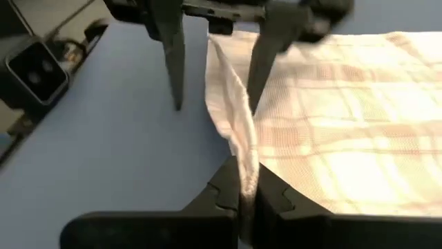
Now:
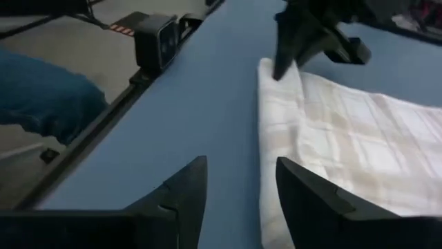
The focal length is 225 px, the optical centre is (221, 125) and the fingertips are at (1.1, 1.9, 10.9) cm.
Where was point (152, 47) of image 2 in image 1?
[8, 81]
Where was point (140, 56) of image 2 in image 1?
[5, 95]
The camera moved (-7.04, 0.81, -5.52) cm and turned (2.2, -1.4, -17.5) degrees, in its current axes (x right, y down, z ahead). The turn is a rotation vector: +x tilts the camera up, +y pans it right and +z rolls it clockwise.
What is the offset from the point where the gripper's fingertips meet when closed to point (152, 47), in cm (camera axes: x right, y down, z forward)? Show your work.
Same point in image 1: (8, 81)
Lens distortion: small
With the camera's turn undone = (8, 81) rotated by (-2.2, 1.4, 17.5) degrees = (41, 32)
Disparity in x = 41 − 152 = -111 px
Pixels from centre = 41 − 221 = -180 px
Depth = (focal length × move right − pixels from centre × move ahead) / disparity = (225 × (-7.04) − (-180) × (-5.52)) / (-111) = (-1584 − 993.6) / (-111) = -2577.6 / (-111) = 23.2 cm
Right of the camera = (x − centre x) × depth / focal length = (152 − 221) × 23.2 / 225 = -7.1 cm
Down from the camera = (y − centre y) × depth / focal length = (47 − 125) × 23.2 / 225 = -8.0 cm
From the fingertips = (right, down, depth) − fingertips = (-7.1, -8.0, 23.2) − (1.1, 1.9, 10.9) = (-8.2, -9.9, 12.3) cm
Between the fingers? no
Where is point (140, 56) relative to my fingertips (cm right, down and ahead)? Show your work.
Same point in image 1: (5, 95)
Lens distortion: small
With the camera's turn undone = (5, 95) rotated by (-2.2, 1.4, 17.5) degrees = (34, 44)
Disparity in x = 34 − 140 = -106 px
Pixels from centre = 34 − 221 = -187 px
Depth = (focal length × move right − pixels from centre × move ahead) / disparity = (225 × (-7.04) − (-187) × (-5.52)) / (-106) = (-1584 − 1032.24) / (-106) = -2616.24 / (-106) = 24.7 cm
Right of the camera ≈ -9.0 cm
Down from the camera ≈ -7.6 cm
From the fingertips = (right, down, depth) − fingertips = (-9.0, -7.6, 24.7) − (1.1, 1.9, 10.9) = (-10.1, -9.5, 13.8) cm
Between the fingers? no
